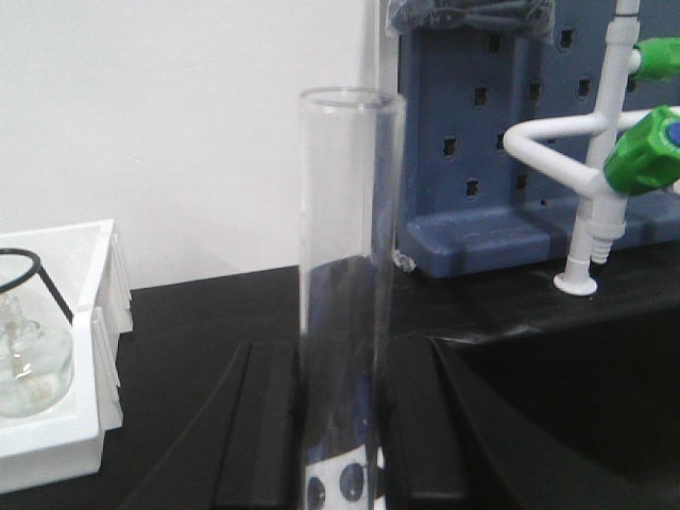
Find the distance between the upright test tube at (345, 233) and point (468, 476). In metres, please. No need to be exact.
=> about 0.04 m
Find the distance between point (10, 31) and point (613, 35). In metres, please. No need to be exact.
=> about 0.55 m
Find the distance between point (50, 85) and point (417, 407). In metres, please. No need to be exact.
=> about 0.54 m
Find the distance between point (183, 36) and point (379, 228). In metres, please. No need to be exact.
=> about 0.50 m
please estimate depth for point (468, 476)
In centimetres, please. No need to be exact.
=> about 8 cm
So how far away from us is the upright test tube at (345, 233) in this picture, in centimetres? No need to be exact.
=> about 9 cm
